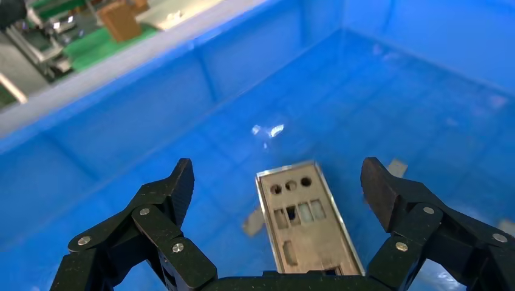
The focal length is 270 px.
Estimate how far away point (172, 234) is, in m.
0.093
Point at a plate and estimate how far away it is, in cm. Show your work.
Position in the image: (306, 224)
Edge pixels: (269, 234), (340, 215)
Span in the image = √((340 - 269)² + (234 - 215)²) = 73 px
Real span ≈ 4.6 cm
Depth = focal length · real span / span in the image = 270 · 4.6 / 73 = 17.0 cm
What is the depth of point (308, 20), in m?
0.273
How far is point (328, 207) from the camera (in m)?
0.169
